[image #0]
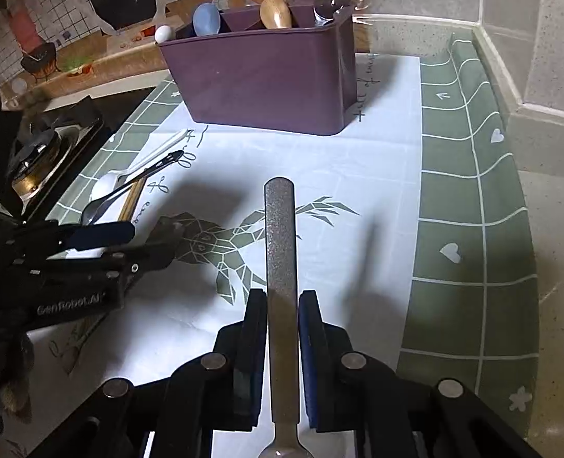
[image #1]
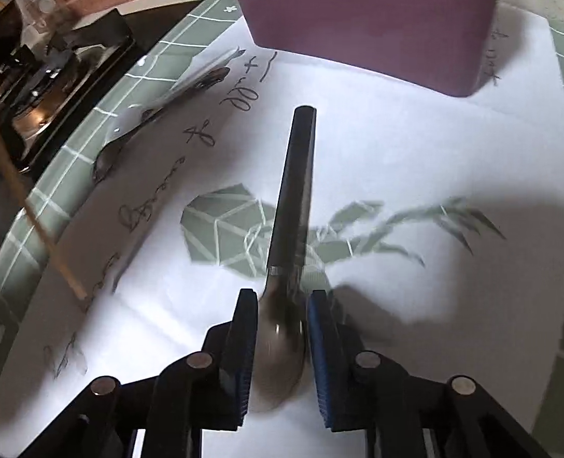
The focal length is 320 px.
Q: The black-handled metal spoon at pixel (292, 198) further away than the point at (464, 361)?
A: Yes.
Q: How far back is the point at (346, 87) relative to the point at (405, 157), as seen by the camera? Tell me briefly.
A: 31 millimetres more distance.
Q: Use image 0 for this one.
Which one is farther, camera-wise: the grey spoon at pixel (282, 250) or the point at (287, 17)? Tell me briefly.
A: the point at (287, 17)
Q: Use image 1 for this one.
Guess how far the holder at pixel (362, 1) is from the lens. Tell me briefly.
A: Approximately 144 millimetres.
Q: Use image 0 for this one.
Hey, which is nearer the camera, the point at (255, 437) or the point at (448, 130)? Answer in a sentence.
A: That would be the point at (255, 437).
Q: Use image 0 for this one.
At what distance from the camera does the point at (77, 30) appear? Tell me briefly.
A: Maybe 465 millimetres.
